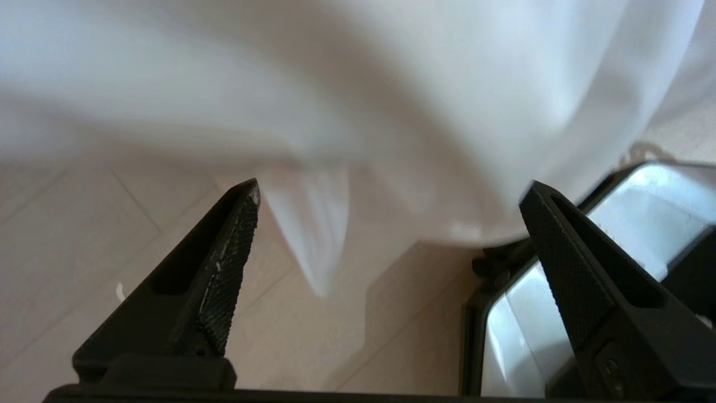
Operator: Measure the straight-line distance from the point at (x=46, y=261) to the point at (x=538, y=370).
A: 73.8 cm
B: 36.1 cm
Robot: A
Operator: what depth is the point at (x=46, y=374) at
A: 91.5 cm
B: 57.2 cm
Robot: B
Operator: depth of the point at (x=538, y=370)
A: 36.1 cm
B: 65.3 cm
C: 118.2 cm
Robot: A
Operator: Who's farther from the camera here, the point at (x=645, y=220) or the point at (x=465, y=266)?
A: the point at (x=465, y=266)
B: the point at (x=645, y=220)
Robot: A
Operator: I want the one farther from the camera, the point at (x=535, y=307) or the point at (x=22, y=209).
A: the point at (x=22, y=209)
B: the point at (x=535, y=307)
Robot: A
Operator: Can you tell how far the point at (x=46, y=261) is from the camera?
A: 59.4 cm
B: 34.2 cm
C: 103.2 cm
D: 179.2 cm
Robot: A
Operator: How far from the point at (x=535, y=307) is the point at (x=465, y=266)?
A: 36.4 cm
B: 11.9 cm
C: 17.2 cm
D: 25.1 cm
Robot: D
